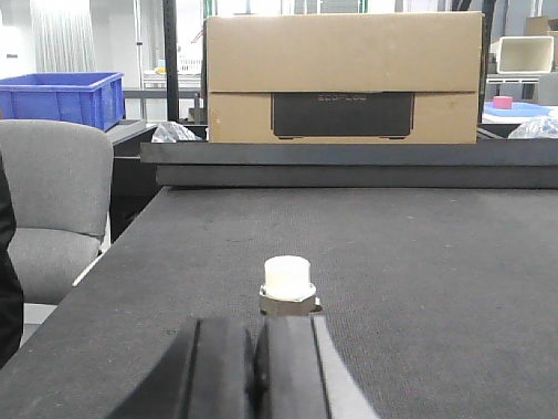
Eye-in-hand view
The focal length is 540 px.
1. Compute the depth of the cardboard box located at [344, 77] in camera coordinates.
916 mm.
